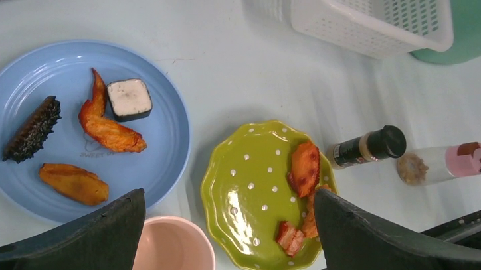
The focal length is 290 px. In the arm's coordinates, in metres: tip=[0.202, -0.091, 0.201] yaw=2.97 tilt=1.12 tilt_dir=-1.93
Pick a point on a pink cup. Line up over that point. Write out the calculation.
Pink cup: pixel (167, 263)
Where the gripper would land: (168, 208)
Error right in the picture ≈ 0.001 m
Error up in the picture ≈ -0.061 m
Picture right, in the arm's axes = (cos(yaw), sin(yaw)) = (cos(2.97), sin(2.97)) = (-0.985, 0.171)
Picture up, in the arm's axes = (-sin(yaw), cos(yaw)) = (-0.171, -0.985)
Move = error right · picture right + error up · picture up = 0.001 · (-0.985, 0.171) + (-0.061) · (-0.171, -0.985) = (0.009, 0.060) m
Target = tip + move = (0.202, -0.091) + (0.009, 0.060) = (0.211, -0.031) m
Distance to move = √(0.009² + 0.060²) = 0.061 m
Already lined up (within 0.02 m)? 0.061 ≥ 0.02, so no
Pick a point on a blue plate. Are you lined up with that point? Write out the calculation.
Blue plate: pixel (14, 84)
Where the gripper would land: (168, 208)
Error right in the picture ≈ -0.159 m
Error up in the picture ≈ 0.118 m
Picture right, in the arm's axes = (cos(yaw), sin(yaw)) = (cos(2.97), sin(2.97)) = (-0.985, 0.171)
Picture up, in the arm's axes = (-sin(yaw), cos(yaw)) = (-0.171, -0.985)
Move = error right · picture right + error up · picture up = -0.159 · (-0.985, 0.171) + 0.118 · (-0.171, -0.985) = (0.136, -0.143) m
Target = tip + move = (0.202, -0.091) + (0.136, -0.143) = (0.338, -0.234) m
Distance to move = √(0.136² + (-0.143)²) = 0.197 m
Lined up (within 0.02 m)? 0.197 ≥ 0.02, so no
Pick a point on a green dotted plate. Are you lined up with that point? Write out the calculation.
Green dotted plate: pixel (247, 197)
Where the gripper would land: (168, 208)
Error right in the picture ≈ 0.097 m
Error up in the picture ≈ 0.015 m
Picture right, in the arm's axes = (cos(yaw), sin(yaw)) = (cos(2.97), sin(2.97)) = (-0.985, 0.171)
Picture up, in the arm's axes = (-sin(yaw), cos(yaw)) = (-0.171, -0.985)
Move = error right · picture right + error up · picture up = 0.097 · (-0.985, 0.171) + 0.015 · (-0.171, -0.985) = (-0.098, 0.002) m
Target = tip + move = (0.202, -0.091) + (-0.098, 0.002) = (0.104, -0.089) m
Distance to move = √((-0.098)² + 0.002²) = 0.098 m
Lined up (within 0.02 m)? 0.098 ≥ 0.02, so no
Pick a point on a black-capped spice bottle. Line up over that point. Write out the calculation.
Black-capped spice bottle: pixel (367, 147)
Where the gripper would land: (168, 208)
Error right in the picture ≈ 0.233 m
Error up in the picture ≈ 0.075 m
Picture right, in the arm's axes = (cos(yaw), sin(yaw)) = (cos(2.97), sin(2.97)) = (-0.985, 0.171)
Picture up, in the arm's axes = (-sin(yaw), cos(yaw)) = (-0.171, -0.985)
Move = error right · picture right + error up · picture up = 0.233 · (-0.985, 0.171) + 0.075 · (-0.171, -0.985) = (-0.242, -0.034) m
Target = tip + move = (0.202, -0.091) + (-0.242, -0.034) = (-0.040, -0.125) m
Distance to move = √((-0.242)² + (-0.034)²) = 0.244 m
Already lined up (within 0.02 m)? 0.244 ≥ 0.02, so no
